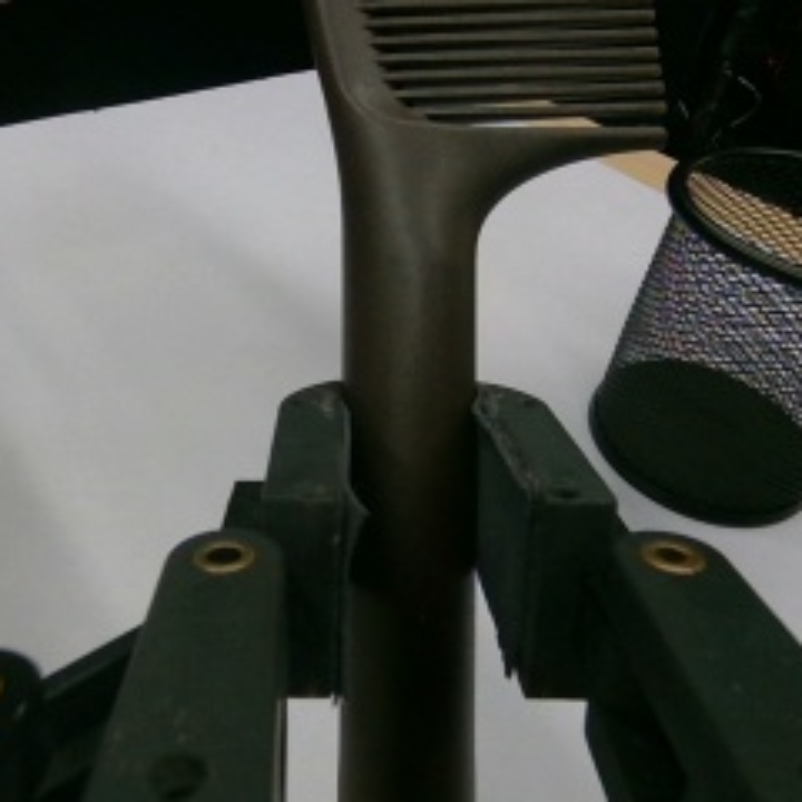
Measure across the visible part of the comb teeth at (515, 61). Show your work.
Real size ≈ 3.4 cm
Edge pixels: (379, 61), (656, 61)
Size in the image = 656 − 379 = 277 px
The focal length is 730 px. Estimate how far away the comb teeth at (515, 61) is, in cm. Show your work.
Distance from the camera = focal length × real size ÷ size in the image = 730 × 3.4 ÷ 277 = 9.0 cm
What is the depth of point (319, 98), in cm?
49.7
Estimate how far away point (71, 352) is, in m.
0.29
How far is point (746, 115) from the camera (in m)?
1.73
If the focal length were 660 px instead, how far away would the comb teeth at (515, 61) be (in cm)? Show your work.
Distance from the camera = focal length × real size ÷ size in the image = 660 × 3.4 ÷ 277 = 8.1 cm
